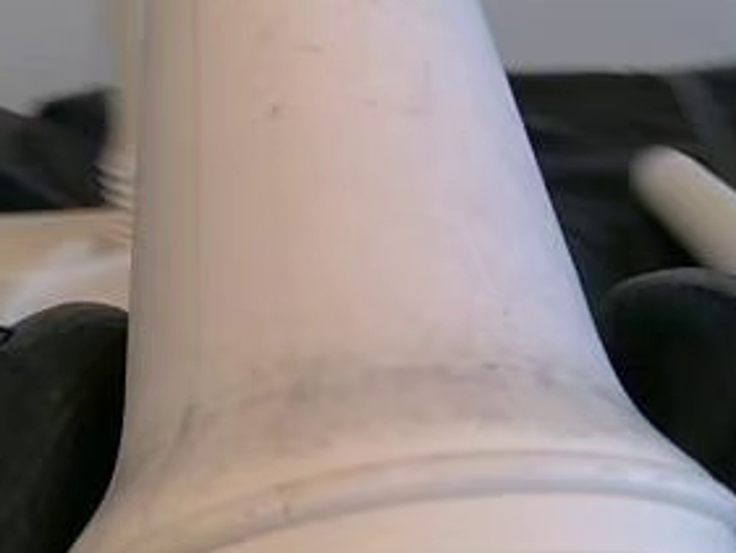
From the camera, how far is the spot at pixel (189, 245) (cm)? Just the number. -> 7.0
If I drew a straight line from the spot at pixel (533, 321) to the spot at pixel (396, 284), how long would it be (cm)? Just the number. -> 0.9
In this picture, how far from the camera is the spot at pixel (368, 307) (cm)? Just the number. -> 6.4
